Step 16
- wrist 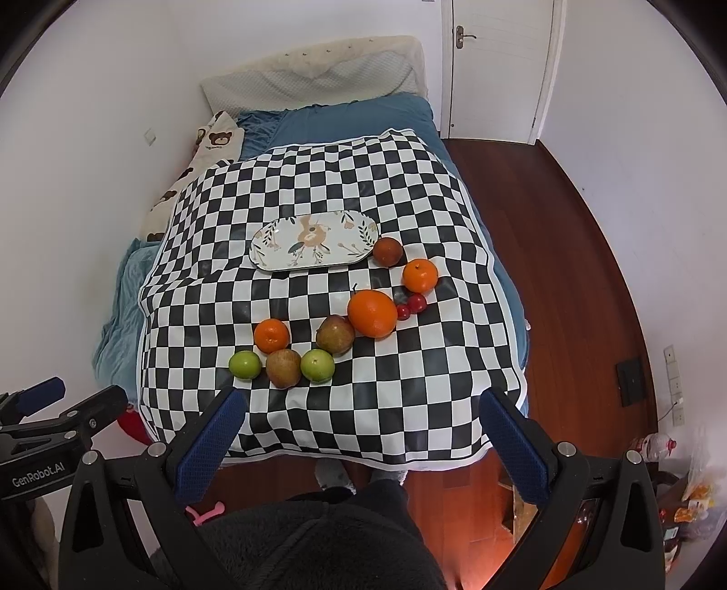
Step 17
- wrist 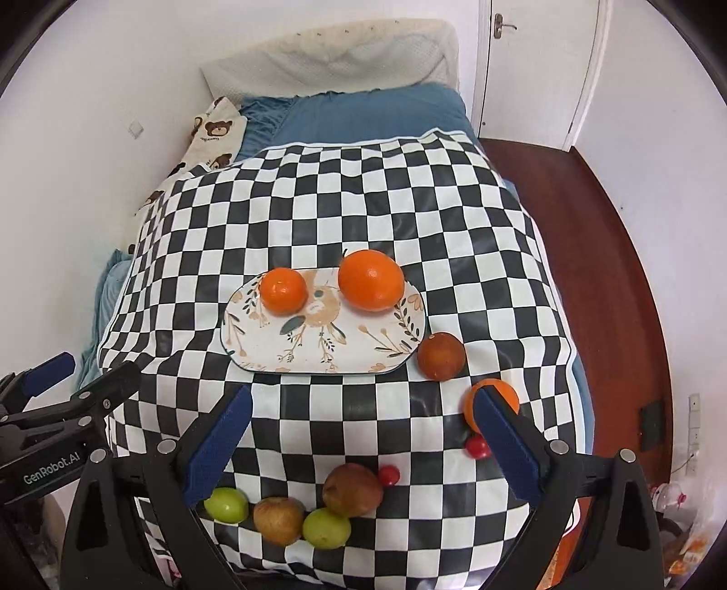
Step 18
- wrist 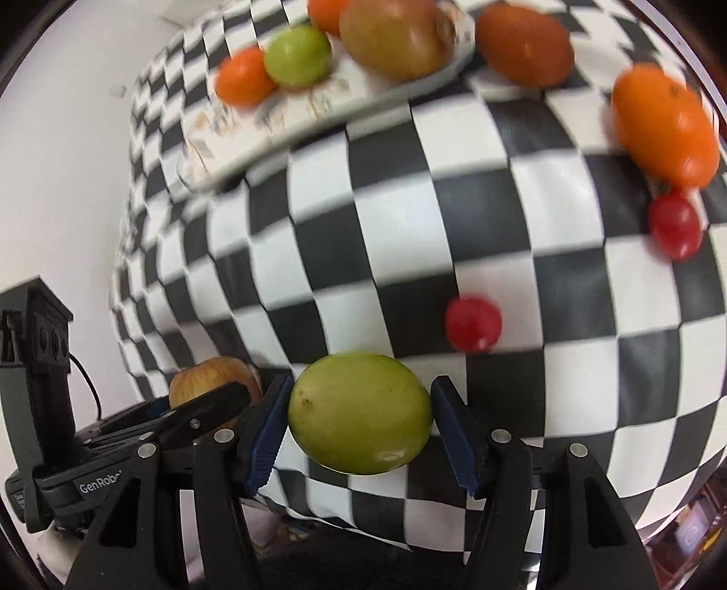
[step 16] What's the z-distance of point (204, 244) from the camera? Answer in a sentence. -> I'd estimate 22.6 inches.
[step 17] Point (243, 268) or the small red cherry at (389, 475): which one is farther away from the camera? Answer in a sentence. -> My answer is point (243, 268).
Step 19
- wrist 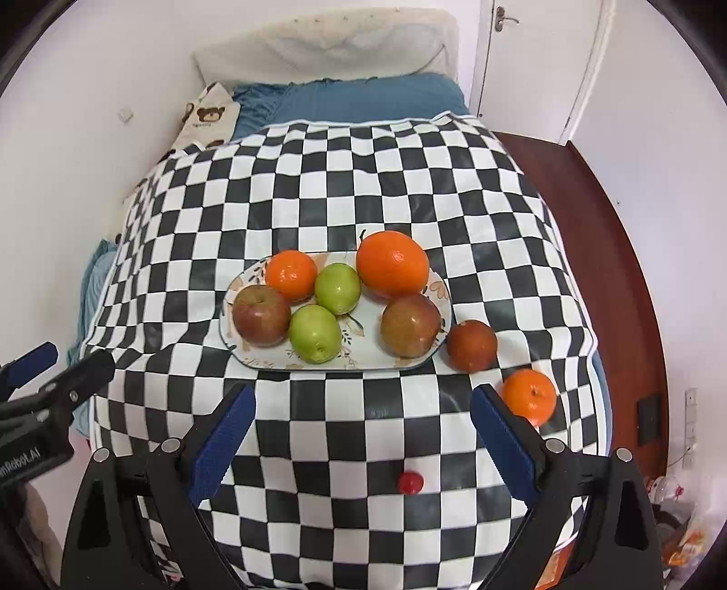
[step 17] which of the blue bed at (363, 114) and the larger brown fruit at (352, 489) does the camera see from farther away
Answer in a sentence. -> The blue bed sits farther back.
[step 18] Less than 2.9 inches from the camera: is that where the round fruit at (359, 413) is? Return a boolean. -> false
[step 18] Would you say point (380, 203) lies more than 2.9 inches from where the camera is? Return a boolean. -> true
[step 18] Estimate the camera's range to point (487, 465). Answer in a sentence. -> It's roughly 2.5 inches from the lens.
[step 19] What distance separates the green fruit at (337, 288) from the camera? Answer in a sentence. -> I'd say 11.7 inches.
